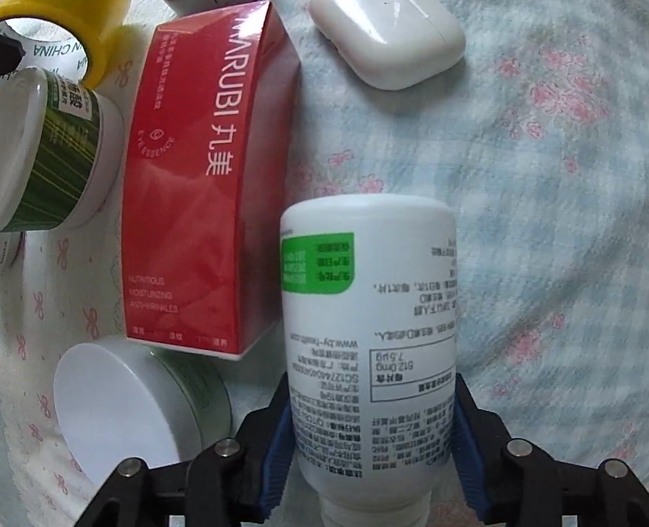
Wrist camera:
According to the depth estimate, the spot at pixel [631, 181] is 94 mm from the camera.
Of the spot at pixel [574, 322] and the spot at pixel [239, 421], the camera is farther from the spot at pixel [239, 421].
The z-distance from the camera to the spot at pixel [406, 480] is 73 mm.
